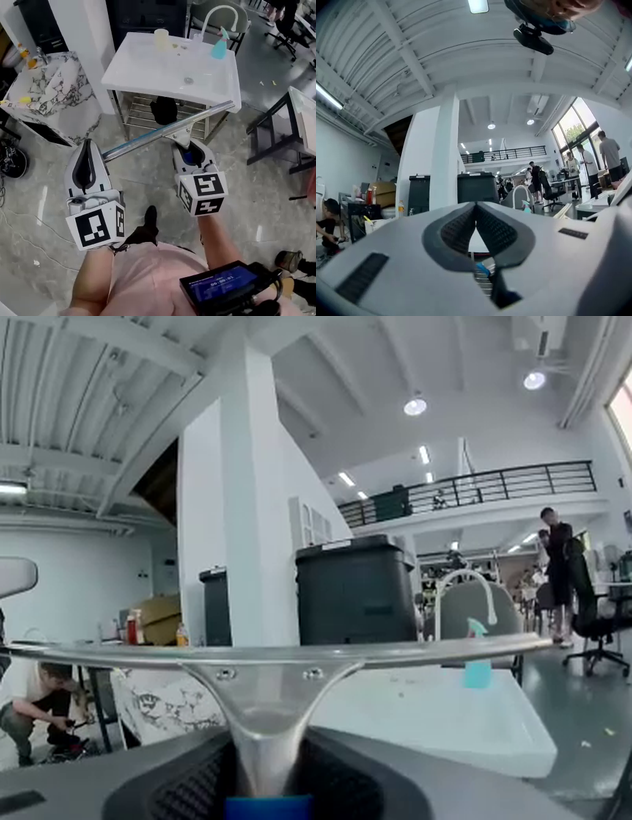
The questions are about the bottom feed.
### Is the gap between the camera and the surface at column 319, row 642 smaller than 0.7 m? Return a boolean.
false

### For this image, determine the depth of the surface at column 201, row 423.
approximately 1.79 m

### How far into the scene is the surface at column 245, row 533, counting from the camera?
approximately 0.96 m

